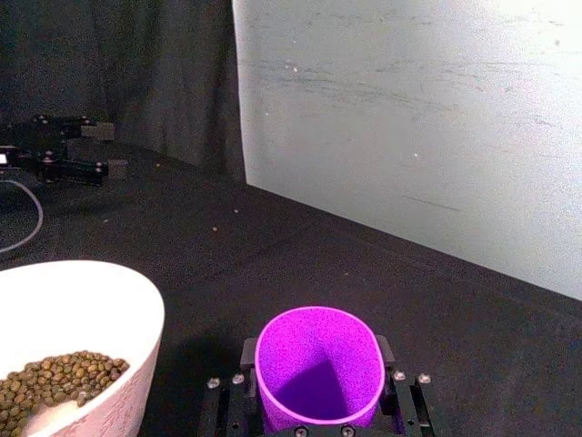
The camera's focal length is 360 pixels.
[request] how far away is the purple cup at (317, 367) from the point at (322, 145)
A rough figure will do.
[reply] Estimated: 73 cm.
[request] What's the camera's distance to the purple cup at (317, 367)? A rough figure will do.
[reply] The camera is 16 cm from the purple cup at (317, 367).
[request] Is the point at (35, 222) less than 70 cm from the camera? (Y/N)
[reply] Y
